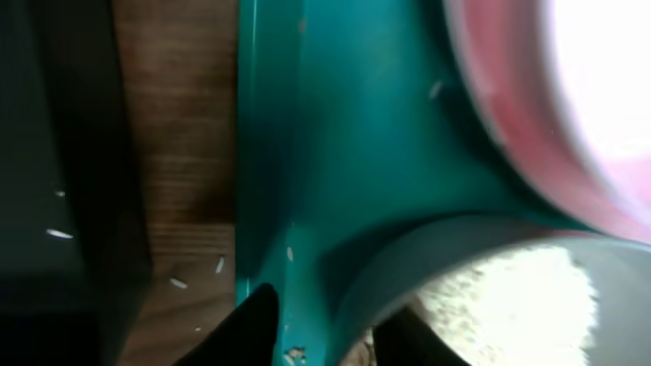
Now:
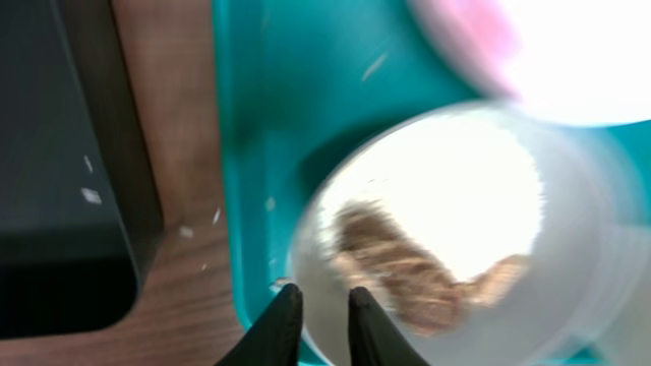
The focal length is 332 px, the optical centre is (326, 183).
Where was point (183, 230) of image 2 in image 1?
[176, 282]
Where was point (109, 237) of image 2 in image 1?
[78, 286]
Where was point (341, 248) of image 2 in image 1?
hidden
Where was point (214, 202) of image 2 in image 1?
[217, 251]
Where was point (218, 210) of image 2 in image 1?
[221, 261]
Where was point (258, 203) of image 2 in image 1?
[276, 254]
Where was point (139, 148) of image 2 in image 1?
[128, 176]
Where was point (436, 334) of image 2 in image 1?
out of view
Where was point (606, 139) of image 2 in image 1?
out of view
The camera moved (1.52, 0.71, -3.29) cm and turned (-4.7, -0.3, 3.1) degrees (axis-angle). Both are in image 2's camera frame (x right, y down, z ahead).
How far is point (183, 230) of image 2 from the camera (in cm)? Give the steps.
Same point in image 1: (176, 282)
Lens distortion: small
With the camera's turn undone = (176, 282) rotated by (4.7, 0.3, -3.1) degrees = (186, 260)
Parallax in y = 260 - 230 = 30 px
Pixels from centre = 260 - 183 = 77 px
Depth = (focal length * move down - pixels from centre * move ahead) / parallax = (332 * 0.71 - 77 * (-3.29)) / 30 = (235.72 - (-253.33)) / 30 = 489.05 / 30 = 16.3 cm
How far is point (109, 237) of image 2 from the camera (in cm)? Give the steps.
Same point in image 1: (78, 286)
Lens distortion: small
With the camera's turn undone = (78, 286) rotated by (4.7, 0.3, -3.1) degrees = (91, 269)
Parallax in y = 269 - 237 = 32 px
Pixels from centre = 269 - 183 = 86 px
Depth = (focal length * move down - pixels from centre * move ahead) / parallax = (332 * 0.71 - 86 * (-3.29)) / 32 = (235.72 - (-282.94)) / 32 = 518.66 / 32 = 16.2 cm
